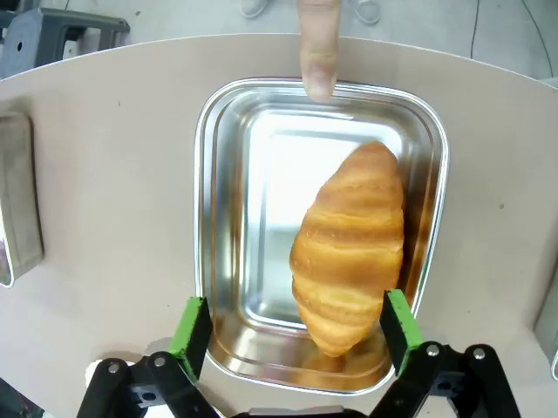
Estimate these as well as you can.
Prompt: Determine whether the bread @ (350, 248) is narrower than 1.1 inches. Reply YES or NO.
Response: NO

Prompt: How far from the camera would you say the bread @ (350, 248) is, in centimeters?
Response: 17.0 centimeters

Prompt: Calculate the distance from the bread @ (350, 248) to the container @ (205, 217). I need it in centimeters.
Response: 8.3 centimeters

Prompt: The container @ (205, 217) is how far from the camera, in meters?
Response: 0.172 meters

